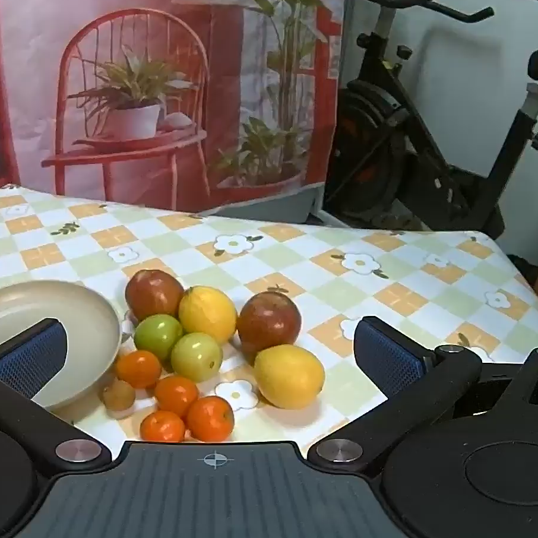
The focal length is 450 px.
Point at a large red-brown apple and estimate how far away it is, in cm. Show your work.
Position in the image: (268, 320)
Edges: (238, 330), (298, 310)
Size in the image = sqrt((298 - 238)^2 + (330 - 310)^2) = 63 px
Physical size: about 6.1 cm
Depth = focal length * physical size / size in the image = 450 * 6.1 / 63 = 43.6 cm
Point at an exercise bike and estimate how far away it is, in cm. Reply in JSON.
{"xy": [386, 159], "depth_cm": 141.4}
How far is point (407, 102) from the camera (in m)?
1.32
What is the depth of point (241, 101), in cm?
125.5
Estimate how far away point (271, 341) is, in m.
0.40
